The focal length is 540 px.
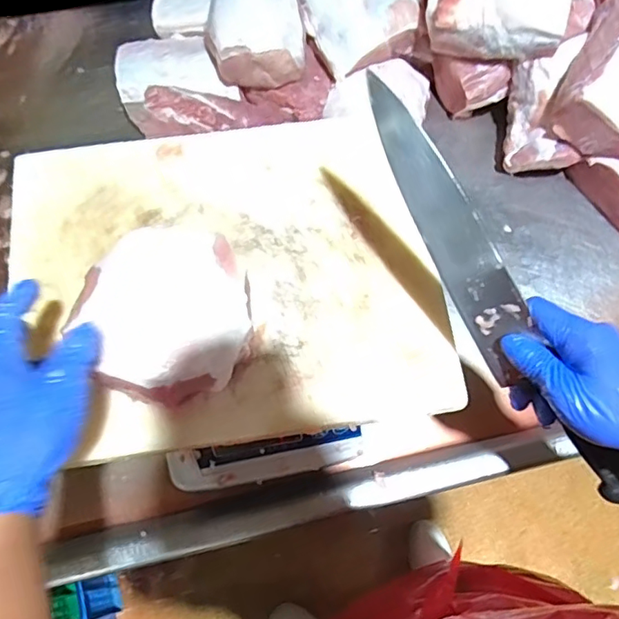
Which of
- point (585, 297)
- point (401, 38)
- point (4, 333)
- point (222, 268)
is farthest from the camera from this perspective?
point (401, 38)

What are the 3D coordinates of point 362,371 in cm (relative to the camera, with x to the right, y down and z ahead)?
(4.5, 5.3, 44.9)

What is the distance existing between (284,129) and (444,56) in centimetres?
34.1

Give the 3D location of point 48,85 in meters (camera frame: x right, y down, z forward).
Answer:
(-0.376, -0.321, 0.849)

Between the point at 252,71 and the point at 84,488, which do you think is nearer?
the point at 84,488

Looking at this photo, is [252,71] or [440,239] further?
[252,71]

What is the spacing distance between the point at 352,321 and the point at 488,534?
1120 millimetres

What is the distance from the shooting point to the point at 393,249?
49.3cm

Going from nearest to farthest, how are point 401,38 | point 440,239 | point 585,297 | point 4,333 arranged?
point 4,333 → point 440,239 → point 585,297 → point 401,38

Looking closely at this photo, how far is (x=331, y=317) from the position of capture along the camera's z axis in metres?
0.475

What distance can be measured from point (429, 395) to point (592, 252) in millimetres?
398

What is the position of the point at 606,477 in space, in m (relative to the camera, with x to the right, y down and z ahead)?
(0.231, 0.131, 0.397)

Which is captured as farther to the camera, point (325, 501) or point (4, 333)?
point (325, 501)

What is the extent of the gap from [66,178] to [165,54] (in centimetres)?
30.7

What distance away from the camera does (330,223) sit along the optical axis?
20.17 inches

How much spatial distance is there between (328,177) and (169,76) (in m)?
0.342

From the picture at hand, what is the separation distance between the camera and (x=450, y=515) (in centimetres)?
134.4

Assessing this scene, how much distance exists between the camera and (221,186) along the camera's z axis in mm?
536

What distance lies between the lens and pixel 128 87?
29.77 inches

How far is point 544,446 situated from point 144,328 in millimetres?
422

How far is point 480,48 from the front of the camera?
2.308 ft

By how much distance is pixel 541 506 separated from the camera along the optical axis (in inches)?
50.76

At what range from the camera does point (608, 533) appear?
1.237 m
